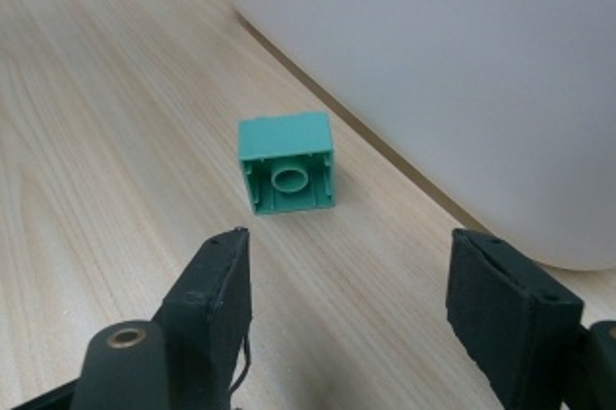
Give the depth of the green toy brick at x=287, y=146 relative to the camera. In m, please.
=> 0.140 m
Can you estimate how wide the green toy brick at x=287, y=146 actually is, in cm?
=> 3.1 cm
